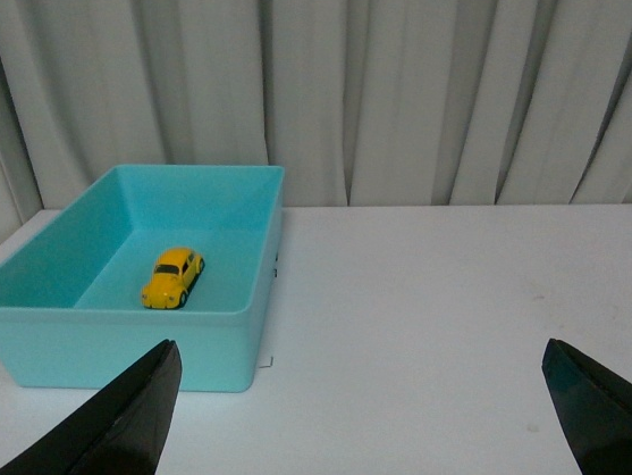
Between the spot at (465, 463) and the spot at (323, 363), which is further from where the shot was taken? Tell me briefly.

My answer is the spot at (323, 363).

is the spot at (120, 286) closer than 77 cm to the camera

Yes.

distance camera the spot at (399, 163)
Report lengths in centimetres. Tell me briefly.

Roughly 64.8 cm.

Estimate how far from the lens the spot at (207, 267) is. Report lengths in centimetres. Tell me briefly.

Looks like 56.9 cm.

need distance the spot at (465, 463) to the spot at (323, 363)
Report lengths in centimetres. Tell me briefly.

My estimate is 15.0 cm.

